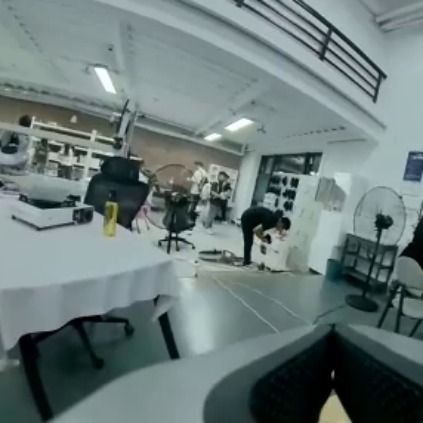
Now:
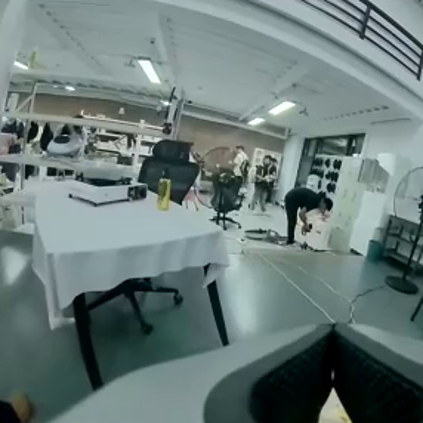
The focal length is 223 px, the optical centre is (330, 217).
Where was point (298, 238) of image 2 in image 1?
[255, 259]
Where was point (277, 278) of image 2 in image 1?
[233, 302]
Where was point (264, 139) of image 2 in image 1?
[219, 155]
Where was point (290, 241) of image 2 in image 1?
[247, 262]
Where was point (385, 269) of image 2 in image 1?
[344, 288]
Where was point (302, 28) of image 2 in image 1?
[263, 47]
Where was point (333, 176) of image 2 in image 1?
[290, 194]
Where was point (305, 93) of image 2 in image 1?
[263, 111]
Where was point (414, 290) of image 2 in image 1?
[375, 308]
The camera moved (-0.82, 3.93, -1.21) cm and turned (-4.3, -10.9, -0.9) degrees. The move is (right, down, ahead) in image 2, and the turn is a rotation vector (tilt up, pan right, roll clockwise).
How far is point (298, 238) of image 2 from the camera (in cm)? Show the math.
Match in image 1: (255, 259)
Lens distortion: small
With the camera's turn undone = (255, 259) rotated by (4.3, 10.9, 0.9) degrees = (300, 240)
Shift in x = 300 - 298 = 2 px, too small to triangulate
Estimated depth ~ 428.3 cm
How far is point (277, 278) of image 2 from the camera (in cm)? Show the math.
Match in image 1: (233, 302)
Lens distortion: too large to triangulate
Estimated depth ~ 211.5 cm
